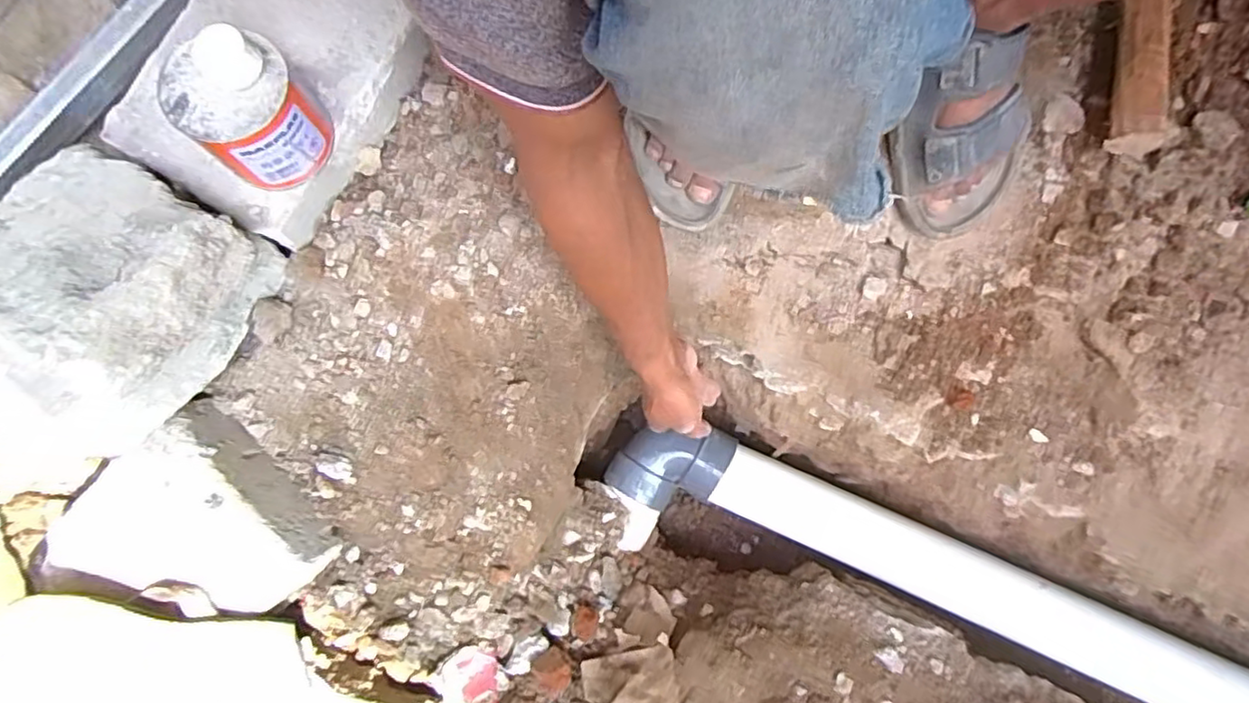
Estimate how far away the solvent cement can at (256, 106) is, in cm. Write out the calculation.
Edge pixels: (175, 48), (325, 164)
Actual size ≈ 15.9 cm
Size in pixels = √((325 - 175)² + (164 - 48)²) = 190 px
Focal length ≈ 660 px
Depth = focal length × actual size / size in pixels = 660 × 15.9 / 190 = 55.2 cm
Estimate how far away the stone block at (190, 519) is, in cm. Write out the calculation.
Edge pixels: (44, 588), (230, 415)
Actual size ≈ 23.3 cm
Size in pixels = √((230 - 44)² + (588 - 415)²) = 254 px
Depth = focal length × actual size / size in pixels = 660 × 23.3 / 254 = 60.5 cm
